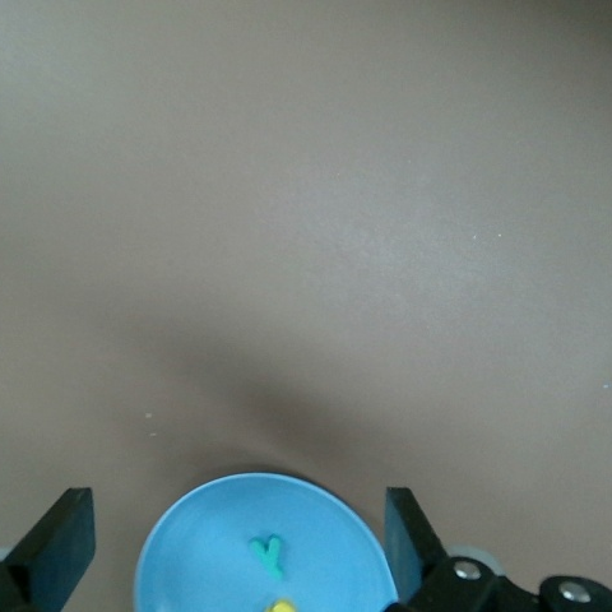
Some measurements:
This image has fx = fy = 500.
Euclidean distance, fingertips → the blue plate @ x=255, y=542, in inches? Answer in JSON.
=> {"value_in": 9.7}
